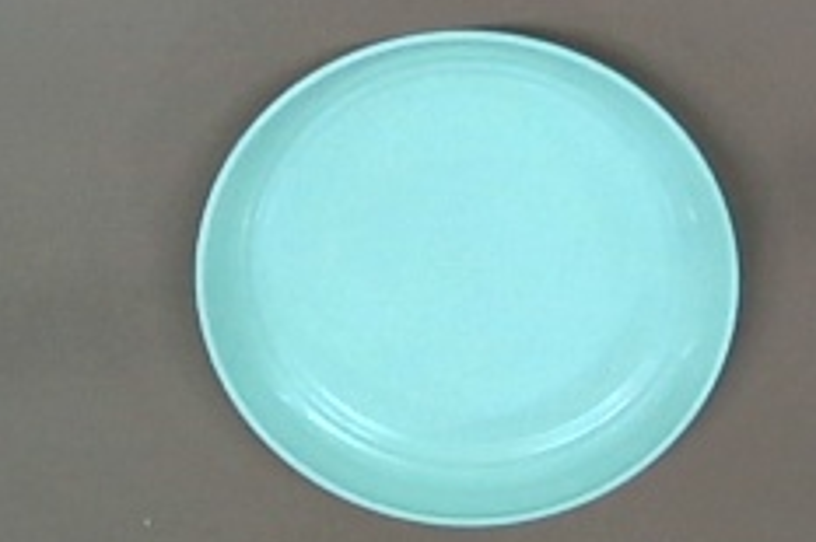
the mint-green plate real width - 19.9cm
distance from camera to the mint-green plate - 51.9cm
